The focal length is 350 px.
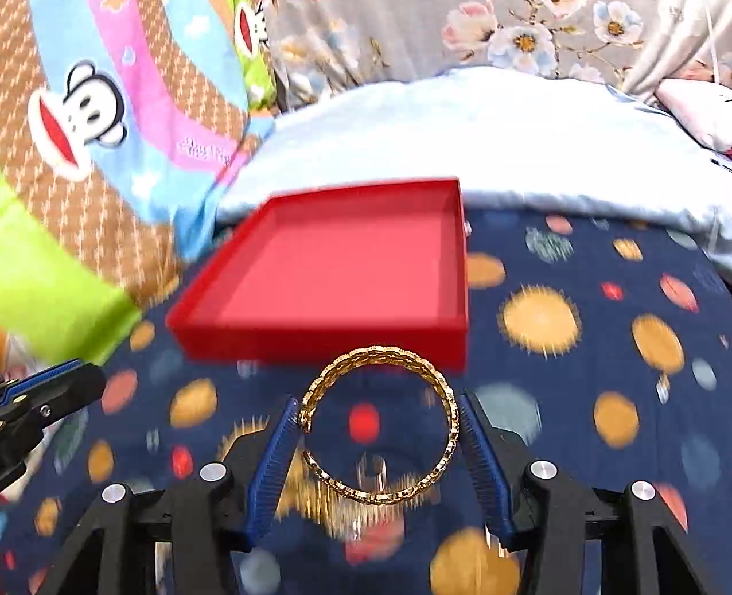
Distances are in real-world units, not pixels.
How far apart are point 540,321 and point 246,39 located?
104.2 centimetres

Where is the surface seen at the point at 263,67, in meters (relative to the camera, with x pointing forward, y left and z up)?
(0.852, 0.303, 0.675)

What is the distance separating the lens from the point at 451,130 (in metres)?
0.587

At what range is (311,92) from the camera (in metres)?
1.089

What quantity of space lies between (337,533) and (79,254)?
43.6 centimetres

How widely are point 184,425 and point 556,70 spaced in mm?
1252

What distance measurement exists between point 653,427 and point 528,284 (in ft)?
0.548

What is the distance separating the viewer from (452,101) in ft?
2.655

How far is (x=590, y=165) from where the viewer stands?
419mm

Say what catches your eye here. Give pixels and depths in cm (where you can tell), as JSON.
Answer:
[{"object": "spotted blanket", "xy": [577, 388], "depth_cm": 20.6}, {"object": "gold bangle", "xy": [380, 427]}, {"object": "red tray", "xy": [319, 339], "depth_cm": 23.8}]

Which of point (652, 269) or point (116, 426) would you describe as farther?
point (652, 269)

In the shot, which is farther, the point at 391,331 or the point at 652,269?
the point at 652,269

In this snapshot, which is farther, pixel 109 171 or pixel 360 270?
pixel 109 171

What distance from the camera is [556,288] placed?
0.932 feet

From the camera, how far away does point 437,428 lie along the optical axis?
0.205 meters

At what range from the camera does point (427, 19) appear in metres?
0.829

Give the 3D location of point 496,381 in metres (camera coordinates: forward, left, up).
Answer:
(0.225, -0.089, -0.056)

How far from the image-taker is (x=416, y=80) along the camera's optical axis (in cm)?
100.4
